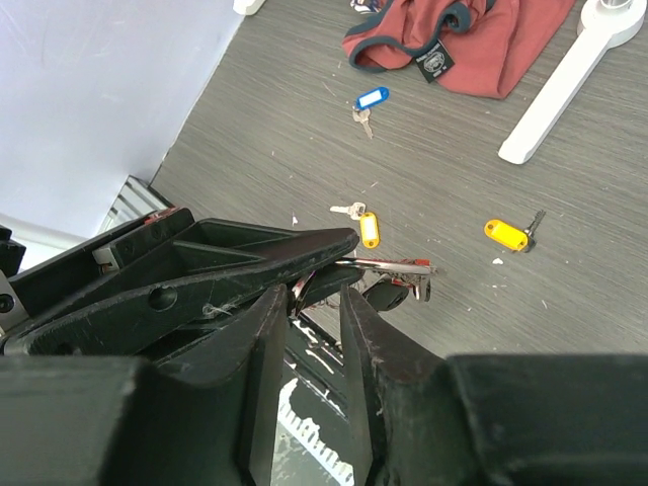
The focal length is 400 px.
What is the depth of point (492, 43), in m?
0.469
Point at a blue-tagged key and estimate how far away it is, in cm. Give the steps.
Location: (372, 98)
Edge pixels: (355, 105), (387, 91)
Span in the image = √((387 − 355)² + (105 − 91)²) = 35 px
Actual span ≈ 4.8 cm
Depth = focal length × actual span ÷ span in the image = 400 × 4.8 ÷ 35 = 54.9 cm
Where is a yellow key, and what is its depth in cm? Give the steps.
Location: (513, 238)
Edge pixels: (486, 224), (526, 244)
Span in the image = √((526 − 486)² + (244 − 224)²) = 45 px
Actual span ≈ 4.7 cm
Depth = focal length × actual span ÷ span in the image = 400 × 4.7 ÷ 45 = 41.8 cm
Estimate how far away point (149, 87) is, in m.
0.716
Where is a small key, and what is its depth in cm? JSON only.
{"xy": [360, 115], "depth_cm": 56.4}
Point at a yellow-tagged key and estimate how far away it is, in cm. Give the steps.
Location: (370, 235)
Edge pixels: (368, 212), (371, 248)
Span in the image = √((371 − 368)² + (248 − 212)²) = 36 px
Actual span ≈ 4.7 cm
Depth = focal length × actual span ÷ span in the image = 400 × 4.7 ÷ 36 = 52.2 cm
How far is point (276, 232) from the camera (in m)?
0.184
